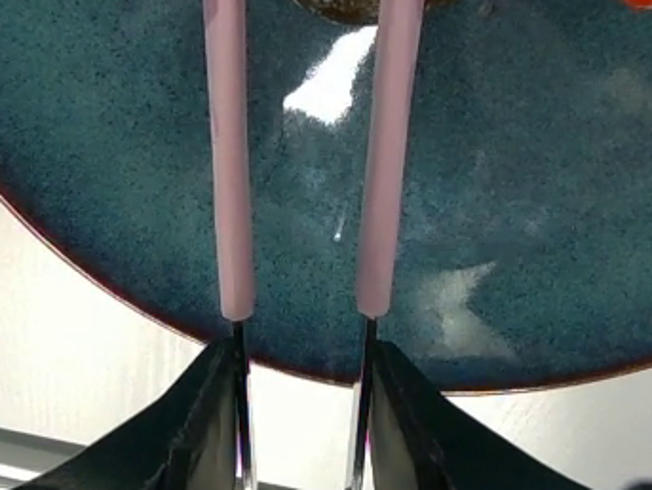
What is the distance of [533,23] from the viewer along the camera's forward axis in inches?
6.02

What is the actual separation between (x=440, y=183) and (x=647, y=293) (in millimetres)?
56

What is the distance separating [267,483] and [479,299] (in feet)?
0.48

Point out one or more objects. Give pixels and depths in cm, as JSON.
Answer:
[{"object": "teal plate", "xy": [38, 78], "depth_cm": 15.6}]

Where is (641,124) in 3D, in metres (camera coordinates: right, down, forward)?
(0.069, -0.026, 0.163)

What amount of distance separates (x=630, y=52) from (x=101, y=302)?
6.46 inches

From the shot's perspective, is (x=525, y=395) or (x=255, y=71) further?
(x=525, y=395)

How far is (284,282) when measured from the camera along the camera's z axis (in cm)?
19.1

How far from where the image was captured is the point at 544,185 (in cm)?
17.5

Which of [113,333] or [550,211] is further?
[113,333]

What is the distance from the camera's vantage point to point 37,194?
0.17m

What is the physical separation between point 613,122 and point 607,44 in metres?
0.02

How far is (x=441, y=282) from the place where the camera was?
19.0cm

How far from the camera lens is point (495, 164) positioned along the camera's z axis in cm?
17.4

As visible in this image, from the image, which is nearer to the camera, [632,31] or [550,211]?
[632,31]

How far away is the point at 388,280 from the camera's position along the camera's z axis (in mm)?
138

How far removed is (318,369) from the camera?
0.651ft

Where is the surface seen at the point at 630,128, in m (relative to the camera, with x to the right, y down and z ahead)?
(0.066, -0.026, 0.164)
